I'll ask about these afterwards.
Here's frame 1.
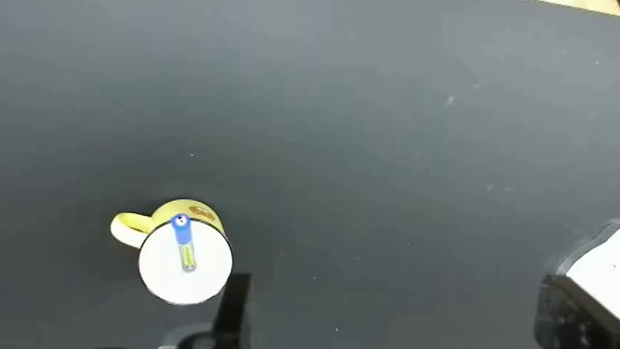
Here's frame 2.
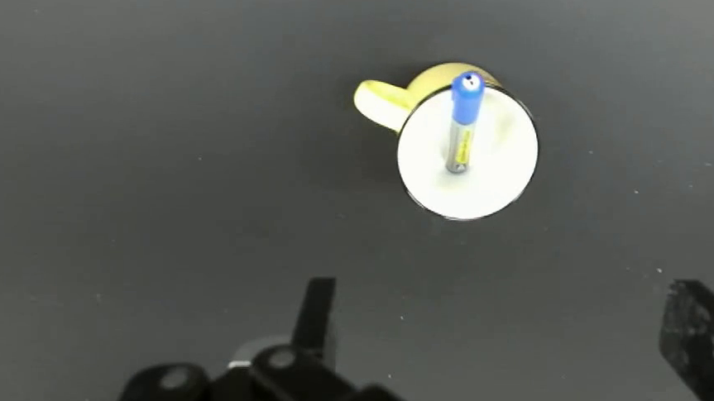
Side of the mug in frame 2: right.
